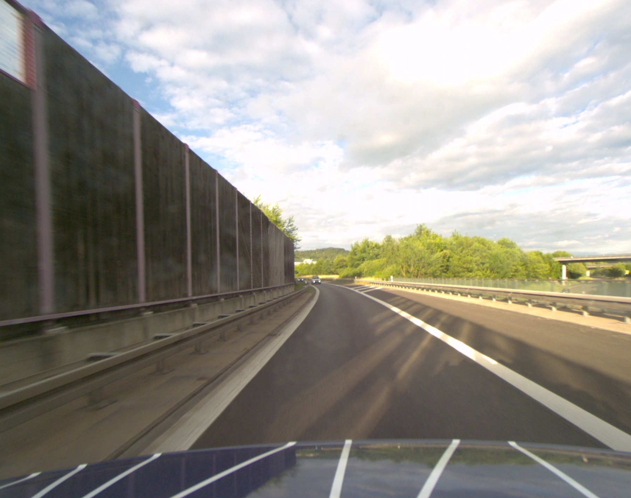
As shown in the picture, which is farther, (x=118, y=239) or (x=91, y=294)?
(x=118, y=239)

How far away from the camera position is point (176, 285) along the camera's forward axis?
7927 millimetres

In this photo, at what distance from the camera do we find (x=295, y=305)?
61.8ft

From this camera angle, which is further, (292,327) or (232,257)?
(232,257)

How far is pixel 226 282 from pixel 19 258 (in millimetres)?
6929

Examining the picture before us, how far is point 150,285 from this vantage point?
693 centimetres

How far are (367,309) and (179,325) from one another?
880cm

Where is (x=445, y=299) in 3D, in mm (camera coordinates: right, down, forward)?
(7249, 2801, 16697)

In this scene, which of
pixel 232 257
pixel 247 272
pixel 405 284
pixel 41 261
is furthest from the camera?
pixel 405 284

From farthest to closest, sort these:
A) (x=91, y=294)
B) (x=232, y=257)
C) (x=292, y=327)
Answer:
(x=232, y=257)
(x=292, y=327)
(x=91, y=294)

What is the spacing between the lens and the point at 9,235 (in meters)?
4.26

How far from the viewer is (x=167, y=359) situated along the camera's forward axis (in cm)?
487

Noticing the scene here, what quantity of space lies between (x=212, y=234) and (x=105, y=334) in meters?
5.08

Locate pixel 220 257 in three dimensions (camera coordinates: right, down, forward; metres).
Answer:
(-3.00, 0.31, 10.74)

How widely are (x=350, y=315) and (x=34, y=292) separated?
10068 millimetres

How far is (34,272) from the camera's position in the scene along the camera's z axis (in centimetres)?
455

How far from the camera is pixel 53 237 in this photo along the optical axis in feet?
15.9

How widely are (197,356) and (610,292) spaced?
433 inches

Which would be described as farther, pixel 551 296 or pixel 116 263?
pixel 551 296

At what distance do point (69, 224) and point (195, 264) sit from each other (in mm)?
4001

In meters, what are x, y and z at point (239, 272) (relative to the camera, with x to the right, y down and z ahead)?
(-2.86, 0.98, 12.72)

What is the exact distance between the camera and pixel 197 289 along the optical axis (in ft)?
29.8

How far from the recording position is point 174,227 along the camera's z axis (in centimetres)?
802
